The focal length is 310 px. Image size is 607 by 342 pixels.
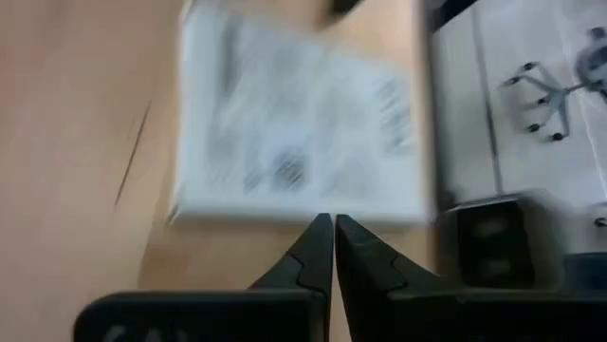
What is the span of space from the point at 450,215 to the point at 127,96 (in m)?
0.161

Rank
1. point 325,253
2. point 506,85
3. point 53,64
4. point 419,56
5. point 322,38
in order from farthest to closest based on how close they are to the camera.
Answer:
point 506,85
point 419,56
point 322,38
point 53,64
point 325,253

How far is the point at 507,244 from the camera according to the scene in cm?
13.8

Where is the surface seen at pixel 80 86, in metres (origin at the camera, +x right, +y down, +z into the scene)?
(-0.074, -0.028, 0.099)

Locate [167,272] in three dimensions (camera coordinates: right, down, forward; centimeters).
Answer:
(-4.5, 3.2, 9.8)

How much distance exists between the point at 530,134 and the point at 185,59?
294.9cm

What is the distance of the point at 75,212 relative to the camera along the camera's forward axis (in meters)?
0.090

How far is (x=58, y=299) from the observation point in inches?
3.25

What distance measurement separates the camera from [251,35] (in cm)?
13.5

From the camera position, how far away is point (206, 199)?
0.103 metres

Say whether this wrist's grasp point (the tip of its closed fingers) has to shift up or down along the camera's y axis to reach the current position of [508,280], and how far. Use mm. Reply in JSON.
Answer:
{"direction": "down", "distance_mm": 28}

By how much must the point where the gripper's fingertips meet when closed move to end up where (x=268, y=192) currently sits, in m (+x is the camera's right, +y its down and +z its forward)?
(-0.024, -0.012, 0.005)

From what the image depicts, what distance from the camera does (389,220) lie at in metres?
0.148

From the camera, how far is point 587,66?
2.173 meters

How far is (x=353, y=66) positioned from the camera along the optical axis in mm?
167

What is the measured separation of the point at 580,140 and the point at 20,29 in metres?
3.859

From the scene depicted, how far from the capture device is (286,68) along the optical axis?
138 mm

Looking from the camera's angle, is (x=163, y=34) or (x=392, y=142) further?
(x=392, y=142)

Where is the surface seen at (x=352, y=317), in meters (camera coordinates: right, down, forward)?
(0.012, 0.039, 0.082)

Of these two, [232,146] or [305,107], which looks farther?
[305,107]

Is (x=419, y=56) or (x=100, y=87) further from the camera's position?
(x=419, y=56)

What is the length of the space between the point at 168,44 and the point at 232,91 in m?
0.032

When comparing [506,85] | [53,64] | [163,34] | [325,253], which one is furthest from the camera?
[506,85]

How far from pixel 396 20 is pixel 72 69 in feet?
0.643

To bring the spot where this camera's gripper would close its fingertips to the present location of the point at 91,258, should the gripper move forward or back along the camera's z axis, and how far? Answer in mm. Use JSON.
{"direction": "back", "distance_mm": 21}

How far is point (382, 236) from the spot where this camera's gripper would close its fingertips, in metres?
0.048
